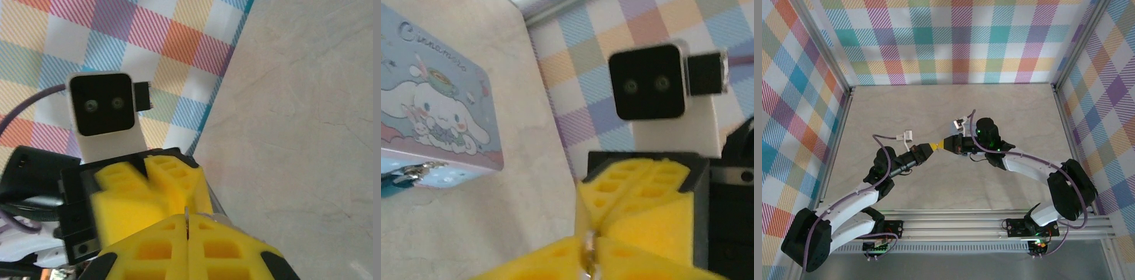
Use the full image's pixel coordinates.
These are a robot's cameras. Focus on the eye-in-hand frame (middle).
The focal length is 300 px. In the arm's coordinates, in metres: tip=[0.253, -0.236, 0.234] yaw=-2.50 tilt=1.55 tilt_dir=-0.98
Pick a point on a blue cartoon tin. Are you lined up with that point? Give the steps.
Blue cartoon tin: at (415, 118)
Where the gripper would land if lowered straight down: (589, 253)
Gap right in the image: about -0.036 m
Gap up in the image: about 0.148 m
Image right, in the arm's axes = (cos(yaw), sin(yaw)) = (cos(-2.50), sin(-2.50)) = (-0.801, -0.598)
Image up, in the arm's axes = (-sin(yaw), cos(yaw)) = (0.598, -0.801)
Move = gap right * image right + gap up * image up = -0.036 * (-0.801, -0.598) + 0.148 * (0.598, -0.801) = (0.117, -0.097) m
New position = tip + move = (0.253, -0.236) + (0.117, -0.097) = (0.370, -0.333) m
Distance to move = sqrt(0.117^2 + (-0.097)^2) = 0.152 m
Lined up (within 0.02 m)? 0.152 >= 0.02, so no
